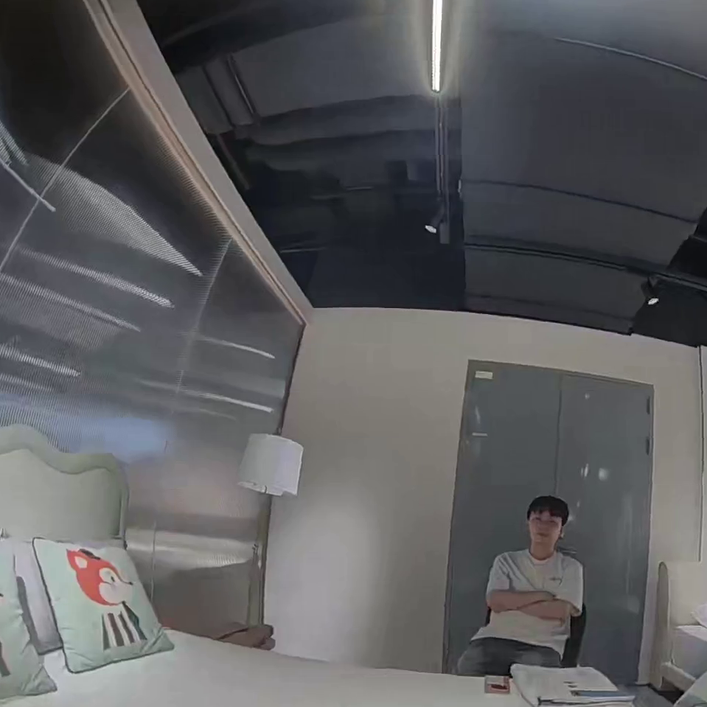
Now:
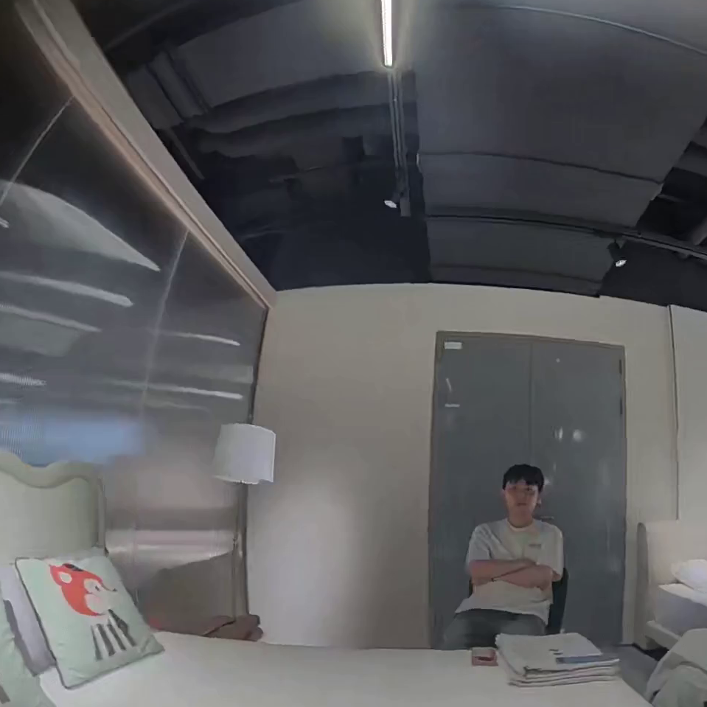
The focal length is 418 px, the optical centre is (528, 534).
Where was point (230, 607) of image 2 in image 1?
[244, 615]
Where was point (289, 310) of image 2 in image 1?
[325, 327]
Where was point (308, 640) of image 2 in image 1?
[321, 655]
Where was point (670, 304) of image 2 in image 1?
[700, 345]
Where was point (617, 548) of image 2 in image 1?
[636, 586]
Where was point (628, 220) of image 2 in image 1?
[661, 259]
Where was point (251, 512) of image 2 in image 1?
[273, 523]
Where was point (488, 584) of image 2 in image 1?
[506, 613]
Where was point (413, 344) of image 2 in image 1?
[445, 371]
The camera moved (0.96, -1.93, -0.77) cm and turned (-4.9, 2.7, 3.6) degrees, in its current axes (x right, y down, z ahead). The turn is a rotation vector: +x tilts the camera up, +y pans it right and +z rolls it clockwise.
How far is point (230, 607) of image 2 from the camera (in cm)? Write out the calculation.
In image 1: (244, 615)
Lens distortion: too large to triangulate
Depth ≈ 232.0 cm
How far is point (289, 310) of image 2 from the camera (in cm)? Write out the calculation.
In image 1: (325, 327)
Lens distortion: too large to triangulate
Depth ≈ 263.0 cm
